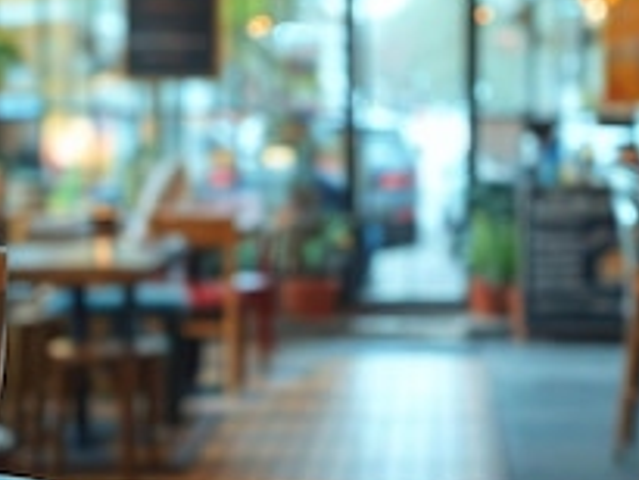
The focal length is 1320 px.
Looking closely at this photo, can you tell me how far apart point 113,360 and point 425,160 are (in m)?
3.63

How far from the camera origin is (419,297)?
7794 mm

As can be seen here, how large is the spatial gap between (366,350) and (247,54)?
1898mm

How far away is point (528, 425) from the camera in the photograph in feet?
16.8

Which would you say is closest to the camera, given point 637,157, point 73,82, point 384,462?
point 384,462

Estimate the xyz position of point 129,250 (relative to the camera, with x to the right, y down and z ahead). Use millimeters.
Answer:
(-633, 35, 4555)

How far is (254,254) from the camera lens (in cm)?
750

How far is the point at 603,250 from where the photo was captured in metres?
6.99

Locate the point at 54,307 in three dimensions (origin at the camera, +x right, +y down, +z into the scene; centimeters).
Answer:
(-102, 26, 529)

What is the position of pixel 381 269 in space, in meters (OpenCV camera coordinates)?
(0.38, 0.17, 7.85)

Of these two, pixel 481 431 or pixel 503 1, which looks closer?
pixel 481 431

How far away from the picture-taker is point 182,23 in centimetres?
750

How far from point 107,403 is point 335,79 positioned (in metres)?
2.61

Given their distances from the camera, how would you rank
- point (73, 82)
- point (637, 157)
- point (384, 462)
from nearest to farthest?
1. point (384, 462)
2. point (637, 157)
3. point (73, 82)

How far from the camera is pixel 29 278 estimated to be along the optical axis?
4101mm

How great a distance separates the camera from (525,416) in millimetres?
5285

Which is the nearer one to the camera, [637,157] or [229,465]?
[229,465]

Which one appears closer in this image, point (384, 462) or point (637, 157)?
point (384, 462)

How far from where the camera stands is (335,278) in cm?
758

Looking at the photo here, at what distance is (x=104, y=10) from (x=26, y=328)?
3429mm

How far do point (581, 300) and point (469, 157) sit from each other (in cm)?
112

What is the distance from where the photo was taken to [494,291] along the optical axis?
24.5 ft

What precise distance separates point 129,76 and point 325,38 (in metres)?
1.12
